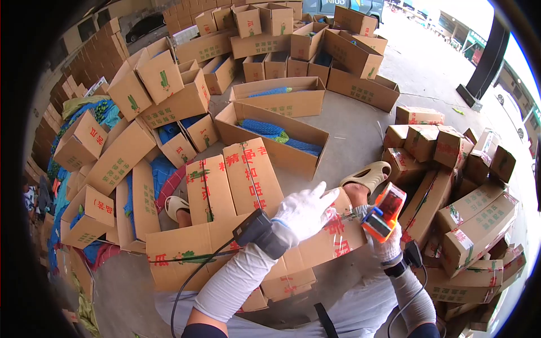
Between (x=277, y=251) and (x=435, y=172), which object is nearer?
(x=277, y=251)

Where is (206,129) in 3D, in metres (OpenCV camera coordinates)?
(-0.416, -0.224, 0.825)

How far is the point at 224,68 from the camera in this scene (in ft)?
3.424

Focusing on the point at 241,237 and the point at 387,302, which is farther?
the point at 387,302

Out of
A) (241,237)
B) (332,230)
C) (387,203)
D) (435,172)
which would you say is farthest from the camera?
(435,172)

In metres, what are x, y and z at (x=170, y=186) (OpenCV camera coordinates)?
(-0.606, 0.074, 0.756)

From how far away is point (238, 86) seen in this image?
92.4cm

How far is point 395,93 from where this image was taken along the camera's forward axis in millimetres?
927

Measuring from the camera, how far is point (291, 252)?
327mm

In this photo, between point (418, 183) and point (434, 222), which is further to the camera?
point (418, 183)

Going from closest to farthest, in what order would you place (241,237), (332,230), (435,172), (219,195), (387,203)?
1. (241,237)
2. (387,203)
3. (332,230)
4. (219,195)
5. (435,172)

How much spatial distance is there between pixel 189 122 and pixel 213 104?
0.337m

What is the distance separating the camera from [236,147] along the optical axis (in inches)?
23.70

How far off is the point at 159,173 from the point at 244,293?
88.0 centimetres

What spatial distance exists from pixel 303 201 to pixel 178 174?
2.493ft

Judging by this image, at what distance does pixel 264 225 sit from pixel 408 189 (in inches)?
29.79

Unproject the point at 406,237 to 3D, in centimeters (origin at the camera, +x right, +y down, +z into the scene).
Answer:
(48.5, 26.4, 53.7)

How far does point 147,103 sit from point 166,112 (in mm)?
158

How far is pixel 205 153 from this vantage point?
34.70 inches

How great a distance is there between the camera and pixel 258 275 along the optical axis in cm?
25.8

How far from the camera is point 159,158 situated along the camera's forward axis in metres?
0.835

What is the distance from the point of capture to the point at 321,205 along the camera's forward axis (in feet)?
1.157

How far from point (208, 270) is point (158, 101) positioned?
65.6 centimetres
